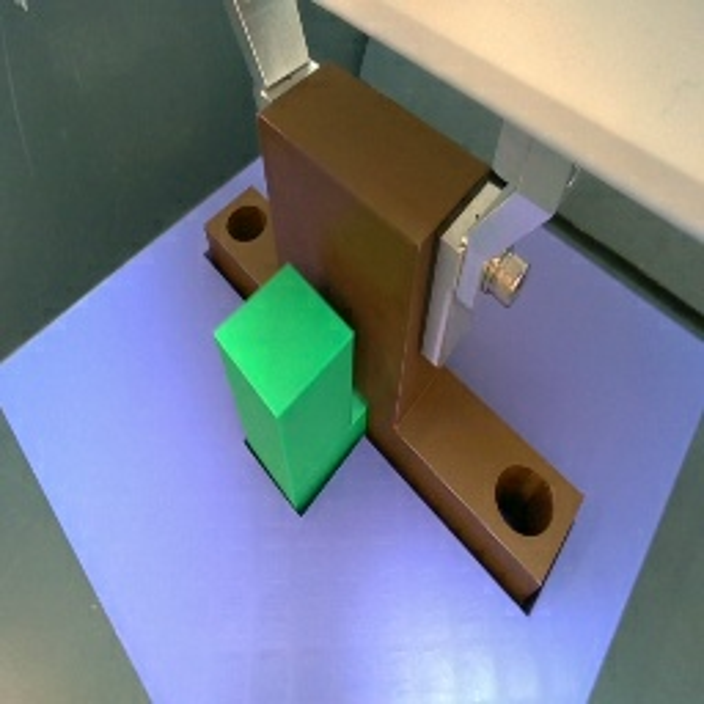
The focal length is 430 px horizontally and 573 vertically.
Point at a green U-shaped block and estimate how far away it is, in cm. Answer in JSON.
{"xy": [287, 356], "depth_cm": 12.3}
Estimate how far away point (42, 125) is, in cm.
23.0
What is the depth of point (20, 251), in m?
0.239
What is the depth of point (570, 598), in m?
0.146
